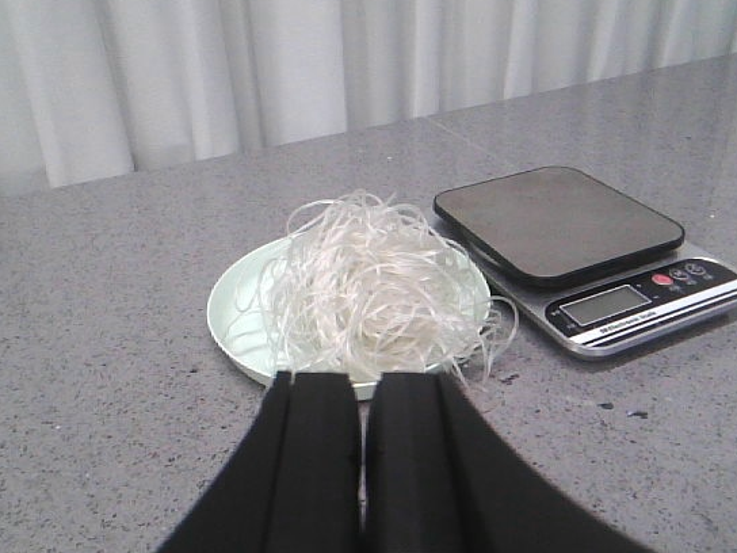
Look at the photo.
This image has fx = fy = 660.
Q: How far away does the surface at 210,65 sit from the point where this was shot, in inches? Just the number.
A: 26.7
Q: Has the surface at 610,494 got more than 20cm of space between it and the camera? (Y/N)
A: Y
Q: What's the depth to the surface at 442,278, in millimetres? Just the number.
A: 387
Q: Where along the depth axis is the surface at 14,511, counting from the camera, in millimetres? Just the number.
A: 329
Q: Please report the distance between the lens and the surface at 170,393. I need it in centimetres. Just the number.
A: 39.6
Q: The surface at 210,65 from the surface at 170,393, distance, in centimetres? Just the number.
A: 40.3
